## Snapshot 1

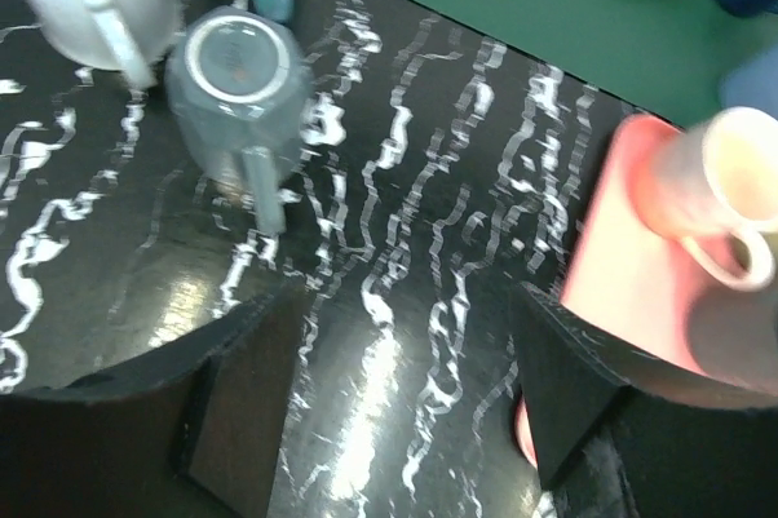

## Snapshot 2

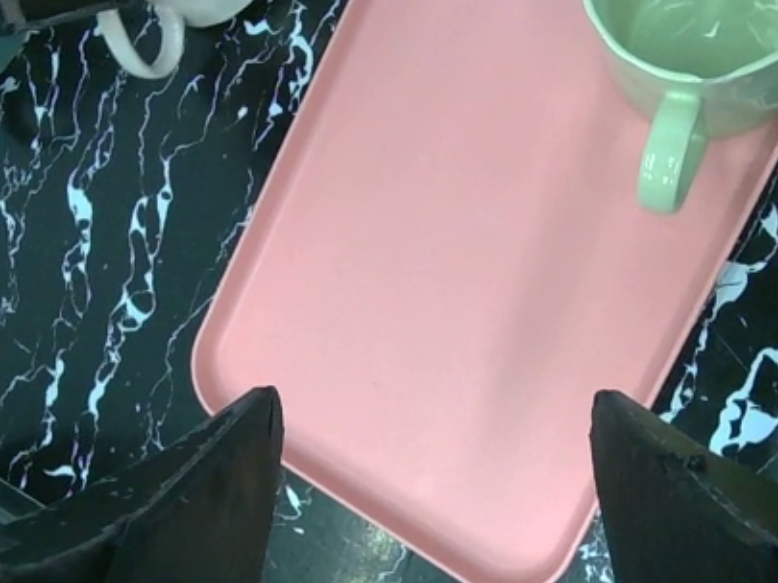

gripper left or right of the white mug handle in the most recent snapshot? right
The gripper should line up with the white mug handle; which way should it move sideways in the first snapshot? left
